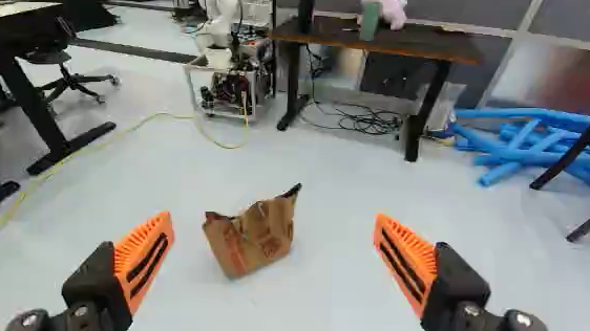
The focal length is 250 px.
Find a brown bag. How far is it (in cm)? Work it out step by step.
Pixel: (251, 233)
Endpoints: (211, 249), (293, 223)
Size in pixels = sqrt((293 - 211)^2 + (249 - 223)^2) = 86 px
Physical size ≈ 32.2 cm
Depth = focal length * physical size / size in pixels = 250 * 32.2 / 86 = 93.6 cm
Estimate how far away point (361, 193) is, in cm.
132.5
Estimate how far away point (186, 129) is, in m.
1.780
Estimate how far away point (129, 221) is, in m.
1.177
